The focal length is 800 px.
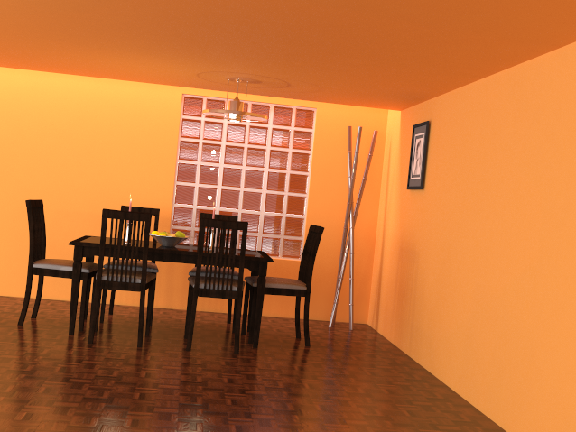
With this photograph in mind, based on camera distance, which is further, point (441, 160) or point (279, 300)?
point (279, 300)

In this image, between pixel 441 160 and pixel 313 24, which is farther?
pixel 441 160

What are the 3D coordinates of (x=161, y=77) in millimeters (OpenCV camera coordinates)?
(-873, -957, 5518)

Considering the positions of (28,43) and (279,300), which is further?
(279,300)

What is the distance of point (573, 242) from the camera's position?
3.16m

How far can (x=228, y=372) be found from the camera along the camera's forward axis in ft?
14.1

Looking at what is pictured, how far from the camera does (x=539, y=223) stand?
3.48m

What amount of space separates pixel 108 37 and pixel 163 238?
1.47m

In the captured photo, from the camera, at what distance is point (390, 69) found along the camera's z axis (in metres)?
4.38

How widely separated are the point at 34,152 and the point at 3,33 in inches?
76.5

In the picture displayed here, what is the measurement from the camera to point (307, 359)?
15.9ft

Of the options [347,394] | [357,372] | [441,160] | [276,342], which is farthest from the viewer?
[276,342]

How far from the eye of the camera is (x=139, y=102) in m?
6.31

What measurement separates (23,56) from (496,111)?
3.00m

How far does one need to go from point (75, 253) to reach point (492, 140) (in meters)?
2.56

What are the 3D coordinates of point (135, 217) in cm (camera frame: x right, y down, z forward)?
(-89, 1, 469)

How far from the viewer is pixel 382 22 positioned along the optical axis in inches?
130

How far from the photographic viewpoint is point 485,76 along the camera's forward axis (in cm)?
429

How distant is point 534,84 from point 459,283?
1247 mm

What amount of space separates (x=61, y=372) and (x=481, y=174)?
2383 millimetres

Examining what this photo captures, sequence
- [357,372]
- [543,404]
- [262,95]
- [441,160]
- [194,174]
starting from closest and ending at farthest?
[543,404], [357,372], [441,160], [262,95], [194,174]

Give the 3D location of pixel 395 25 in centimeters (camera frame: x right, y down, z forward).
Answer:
(45, -79, 332)

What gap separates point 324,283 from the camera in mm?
6525
